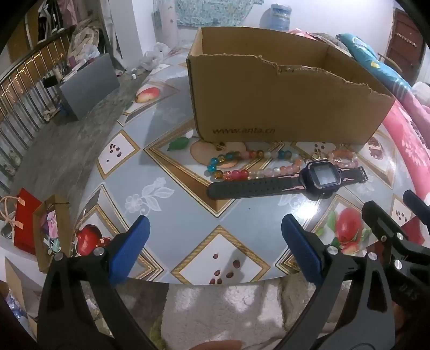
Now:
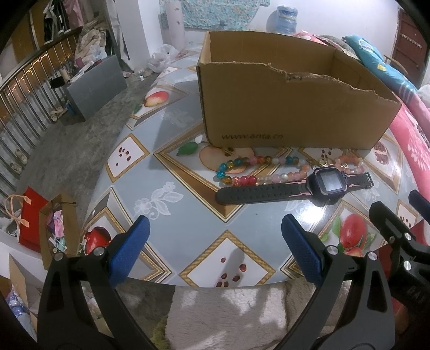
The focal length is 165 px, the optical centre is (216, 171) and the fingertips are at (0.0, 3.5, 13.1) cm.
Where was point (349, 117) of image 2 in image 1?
[342, 111]
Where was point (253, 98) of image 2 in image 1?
[243, 90]
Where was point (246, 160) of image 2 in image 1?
[238, 154]
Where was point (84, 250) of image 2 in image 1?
[76, 249]
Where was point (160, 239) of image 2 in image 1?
[152, 236]
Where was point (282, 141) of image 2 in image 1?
[274, 135]
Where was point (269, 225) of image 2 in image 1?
[262, 220]
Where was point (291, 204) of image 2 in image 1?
[285, 198]
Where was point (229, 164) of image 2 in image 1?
[221, 159]
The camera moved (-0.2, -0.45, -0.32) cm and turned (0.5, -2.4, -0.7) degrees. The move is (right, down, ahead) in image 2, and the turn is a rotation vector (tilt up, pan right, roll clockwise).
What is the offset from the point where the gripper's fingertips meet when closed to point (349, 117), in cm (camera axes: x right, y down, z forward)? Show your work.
In image 1: (342, 111)
Lens distortion: too large to triangulate
Depth ~ 15.1 cm
Right of the camera ~ 17.1 cm
Down from the camera ~ -6.9 cm
Offset = (right, down, depth) - fingertips = (17.1, -6.9, 15.1) - (0.0, 3.5, 13.1) = (17.1, -10.4, 2.0) cm
Between the fingers? no
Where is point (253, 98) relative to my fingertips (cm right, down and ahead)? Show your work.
In image 1: (243, 90)
Lens distortion: small
With the camera's turn undone = (243, 90) rotated by (-0.5, 2.4, 0.7) degrees = (251, 92)
Shift in y = 92 - 98 = -6 px, too small to triangulate
Depth ~ 14.7 cm
Right of the camera ~ 3.6 cm
Down from the camera ~ -7.1 cm
Offset = (right, down, depth) - fingertips = (3.6, -7.1, 14.7) - (0.0, 3.5, 13.1) = (3.6, -10.6, 1.6) cm
Between the fingers? no
